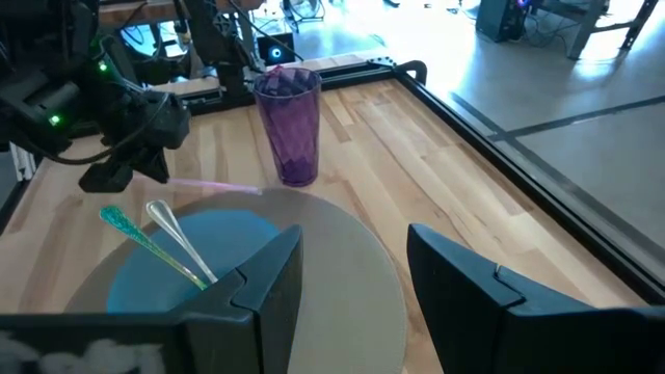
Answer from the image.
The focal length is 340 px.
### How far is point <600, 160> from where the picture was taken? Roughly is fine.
I'd say 183 cm.

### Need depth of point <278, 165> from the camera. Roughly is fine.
Roughly 50 cm.

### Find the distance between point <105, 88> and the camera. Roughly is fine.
37 cm, roughly.

